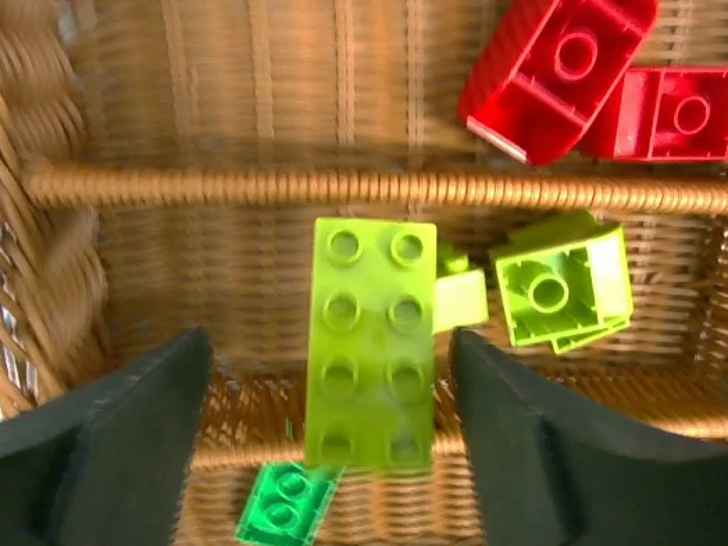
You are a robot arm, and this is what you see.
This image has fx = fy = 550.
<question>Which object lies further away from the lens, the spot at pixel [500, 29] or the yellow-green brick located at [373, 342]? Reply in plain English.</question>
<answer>That's the spot at pixel [500, 29].</answer>
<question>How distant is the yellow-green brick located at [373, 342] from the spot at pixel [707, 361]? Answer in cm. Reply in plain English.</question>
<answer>approx 18.2cm</answer>
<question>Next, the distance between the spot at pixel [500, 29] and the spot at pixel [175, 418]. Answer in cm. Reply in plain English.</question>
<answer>15.9cm</answer>
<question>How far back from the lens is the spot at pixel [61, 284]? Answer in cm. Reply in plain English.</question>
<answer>I'd say 17.4cm.</answer>
